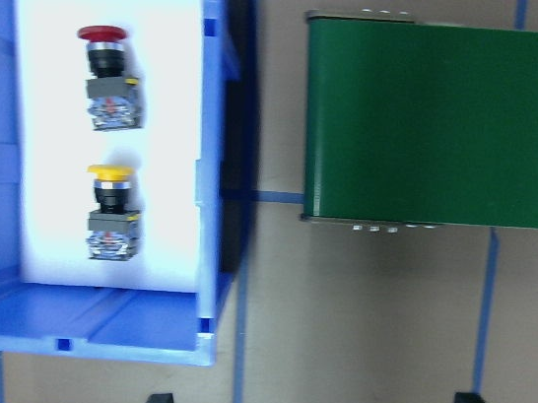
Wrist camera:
Q1. If the gripper's lateral error is its position minus the red cap at <93, 33>'s, with rightward positive in the camera view, is that error negative or positive?
A1. Positive.

Q2. Scanning sideways across the image, starting from which edge, left or right, would the blue bin at <11, 314> turn up later?
A2. Right.

